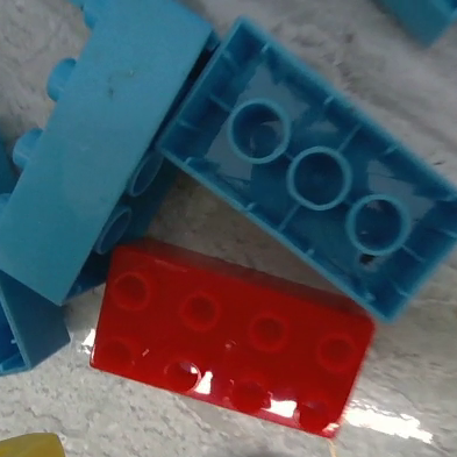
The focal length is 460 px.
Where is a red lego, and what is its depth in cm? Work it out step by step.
Location: (225, 334)
Edges: (105, 298), (357, 374)
Apparent size = sqrt((357 - 105)^2 + (374 - 298)^2) = 263 px
True size ≈ 6.1 cm
Depth = focal length * true size / apparent size = 460 * 6.1 / 263 = 10.7 cm
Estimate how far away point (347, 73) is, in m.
0.111
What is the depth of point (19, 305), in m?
0.107
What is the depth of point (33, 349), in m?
0.107
